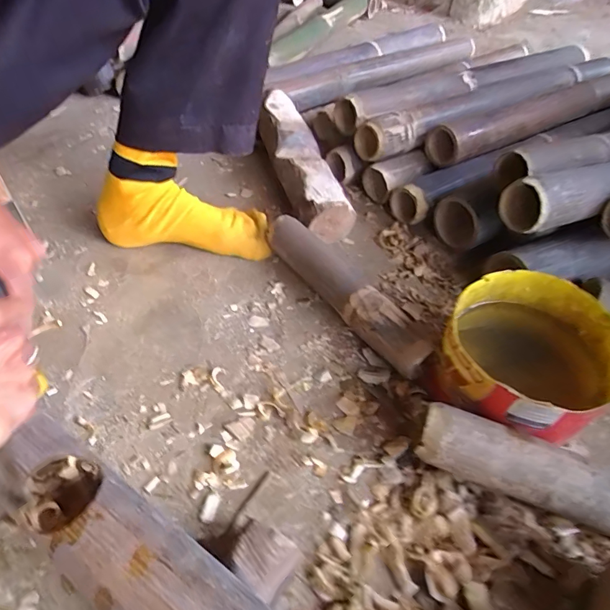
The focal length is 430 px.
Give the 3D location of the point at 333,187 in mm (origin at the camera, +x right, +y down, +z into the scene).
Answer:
(39, -158, 574)

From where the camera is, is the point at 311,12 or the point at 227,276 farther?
the point at 311,12

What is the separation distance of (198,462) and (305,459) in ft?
0.312

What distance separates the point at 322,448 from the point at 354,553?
88 millimetres

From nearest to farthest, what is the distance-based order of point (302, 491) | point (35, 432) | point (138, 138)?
1. point (35, 432)
2. point (302, 491)
3. point (138, 138)

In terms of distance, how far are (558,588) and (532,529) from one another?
0.131ft

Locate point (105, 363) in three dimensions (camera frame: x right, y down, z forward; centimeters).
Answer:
(-20.4, 5.9, 43.4)

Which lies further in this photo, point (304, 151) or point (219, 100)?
point (304, 151)

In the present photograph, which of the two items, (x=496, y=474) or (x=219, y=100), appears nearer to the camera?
(x=496, y=474)

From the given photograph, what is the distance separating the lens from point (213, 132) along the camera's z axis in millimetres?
475

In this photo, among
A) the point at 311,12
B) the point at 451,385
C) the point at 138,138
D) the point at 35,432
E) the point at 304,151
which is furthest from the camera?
the point at 311,12

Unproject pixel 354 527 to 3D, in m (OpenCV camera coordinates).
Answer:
(0.040, 0.181, 0.346)

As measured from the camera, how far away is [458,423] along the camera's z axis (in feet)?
1.111

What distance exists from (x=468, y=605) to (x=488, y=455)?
10.7 centimetres

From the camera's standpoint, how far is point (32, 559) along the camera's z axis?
31.9 centimetres

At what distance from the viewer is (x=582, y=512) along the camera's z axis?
313mm

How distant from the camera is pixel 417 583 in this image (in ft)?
1.059

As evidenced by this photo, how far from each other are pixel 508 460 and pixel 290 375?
0.687 feet

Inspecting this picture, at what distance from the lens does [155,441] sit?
38.6 cm

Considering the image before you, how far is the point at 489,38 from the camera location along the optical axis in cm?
139.6

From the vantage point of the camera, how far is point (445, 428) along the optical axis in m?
0.337

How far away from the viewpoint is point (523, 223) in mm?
443

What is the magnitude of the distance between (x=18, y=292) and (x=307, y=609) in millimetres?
317
